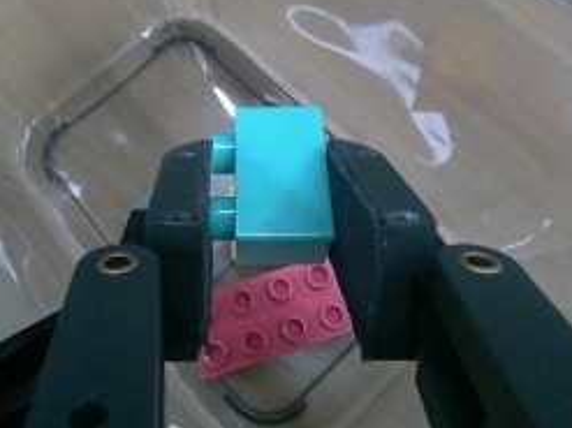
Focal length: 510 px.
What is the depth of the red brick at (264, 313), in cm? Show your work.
Real size ≈ 3.1 cm
Edge pixels: (253, 278), (279, 357)
Apparent size = √((279 − 253)² + (357 − 278)²) = 83 px
Depth = focal length × real size / apparent size = 510 × 3.1 / 83 = 19.0 cm
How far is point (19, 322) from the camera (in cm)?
22.5
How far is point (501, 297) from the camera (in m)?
0.063
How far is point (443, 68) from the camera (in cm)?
24.5
